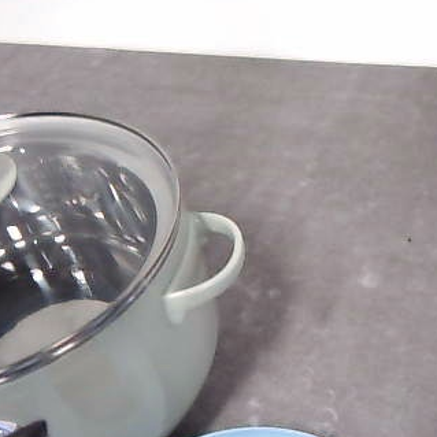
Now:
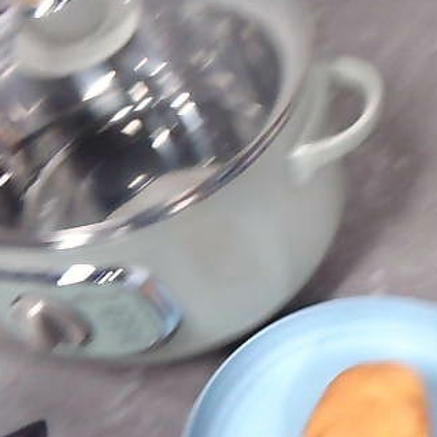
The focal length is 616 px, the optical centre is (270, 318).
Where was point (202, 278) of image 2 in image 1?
[76, 423]
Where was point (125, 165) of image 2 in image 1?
[1, 301]
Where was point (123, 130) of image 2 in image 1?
[0, 269]
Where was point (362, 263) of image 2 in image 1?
[239, 390]
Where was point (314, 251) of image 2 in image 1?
[190, 384]
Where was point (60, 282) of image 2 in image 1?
out of view
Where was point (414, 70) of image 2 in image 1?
[279, 208]
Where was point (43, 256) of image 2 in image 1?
out of view
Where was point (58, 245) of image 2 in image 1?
out of view
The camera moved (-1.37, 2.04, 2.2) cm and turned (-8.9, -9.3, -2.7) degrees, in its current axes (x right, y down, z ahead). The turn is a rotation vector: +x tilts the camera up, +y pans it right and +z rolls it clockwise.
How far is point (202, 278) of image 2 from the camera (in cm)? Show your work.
Same point in image 1: (76, 423)
Lens distortion: small
With the camera's turn undone = (76, 423) rotated by (8.9, 9.3, 2.7) degrees = (181, 318)
Disparity in y = 318 - 278 = 40 px
Pixels from centre = 318 - 318 = 0 px
Depth = (focal length · move down - pixels from centre · move ahead) / disparity = (616 · 2.04 - 0 · 2.2) / 40 = (1256.64 - 0) / 40 = 1256.64 / 40 = 31.4 cm
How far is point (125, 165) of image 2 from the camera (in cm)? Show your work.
Same point in image 1: (1, 301)
Lens distortion: small
With the camera's turn undone = (1, 301) rotated by (8.9, 9.3, 2.7) degrees = (113, 198)
Disparity in y = 198 - 165 = 33 px
Pixels from centre = 198 - 318 = -120 px
Depth = (focal length · move down - pixels from centre · move ahead) / disparity = (616 · 2.04 - (-120) · 2.2) / 33 = (1256.64 - (-264)) / 33 = 1520.64 / 33 = 46.1 cm
